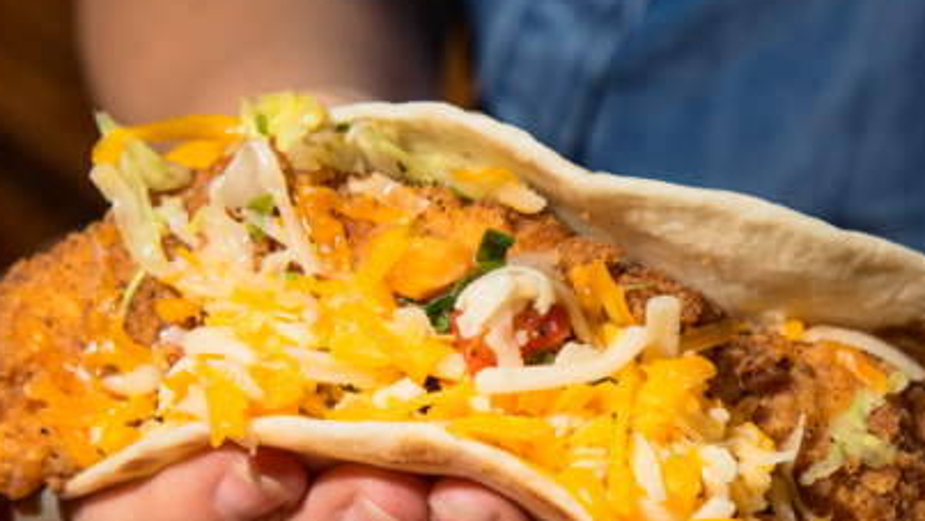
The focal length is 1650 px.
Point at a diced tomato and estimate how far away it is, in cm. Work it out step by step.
Position in the image: (526, 333)
Edges: (462, 352), (570, 322)
Size in pixels = sqrt((570 - 462)**2 + (352 - 322)**2) = 112 px
Real size ~ 2.0 cm
Depth = focal length * real size / size in pixels = 1650 * 2.0 / 112 = 29.5 cm
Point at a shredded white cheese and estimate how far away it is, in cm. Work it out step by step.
Position in the image: (565, 368)
Edges: (478, 391), (648, 340)
Size in pixels = sqrt((648 - 478)**2 + (391 - 340)**2) = 177 px
Real size ~ 3.1 cm
Depth = focal length * real size / size in pixels = 1650 * 3.1 / 177 = 28.9 cm
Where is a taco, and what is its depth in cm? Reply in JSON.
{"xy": [538, 379], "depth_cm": 29.3}
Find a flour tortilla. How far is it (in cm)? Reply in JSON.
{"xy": [744, 288], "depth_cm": 31.7}
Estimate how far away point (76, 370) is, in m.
0.329
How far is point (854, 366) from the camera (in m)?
0.320
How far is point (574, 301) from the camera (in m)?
0.304
